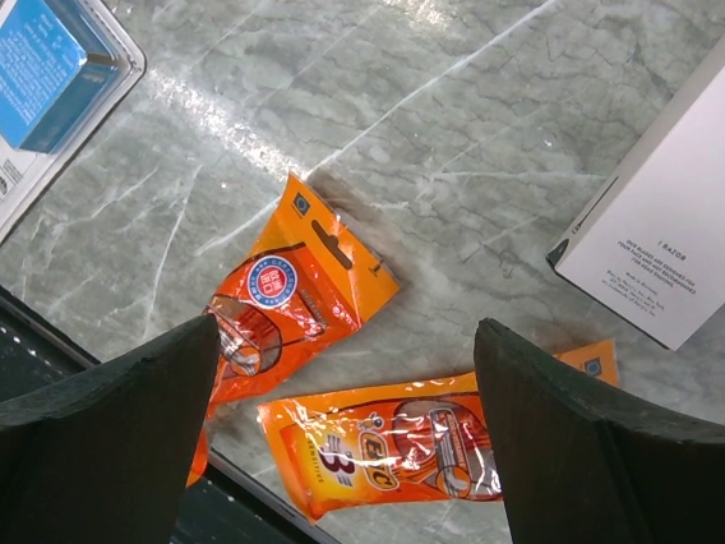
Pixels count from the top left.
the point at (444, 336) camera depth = 252 millimetres
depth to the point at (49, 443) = 70 millimetres
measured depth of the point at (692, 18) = 191 millimetres
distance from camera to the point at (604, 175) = 214 millimetres
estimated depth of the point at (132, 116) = 261 millimetres
